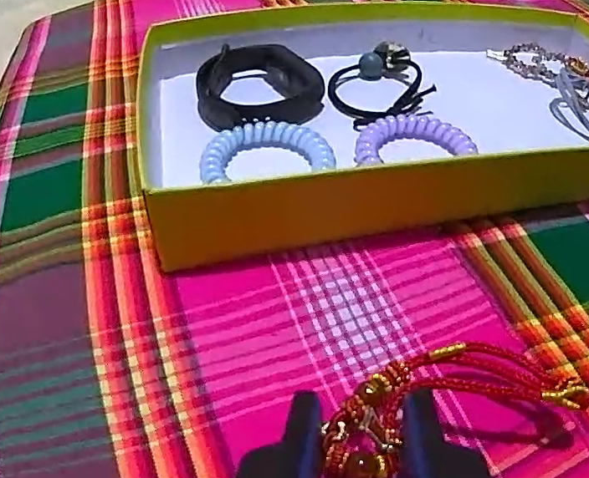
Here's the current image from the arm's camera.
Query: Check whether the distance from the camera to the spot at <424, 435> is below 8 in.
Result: yep
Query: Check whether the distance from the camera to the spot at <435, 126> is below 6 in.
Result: nope
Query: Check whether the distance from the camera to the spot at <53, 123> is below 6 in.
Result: nope
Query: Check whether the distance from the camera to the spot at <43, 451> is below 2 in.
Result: nope
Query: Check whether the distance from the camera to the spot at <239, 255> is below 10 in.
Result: yep
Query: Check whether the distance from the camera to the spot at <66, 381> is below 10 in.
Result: yep
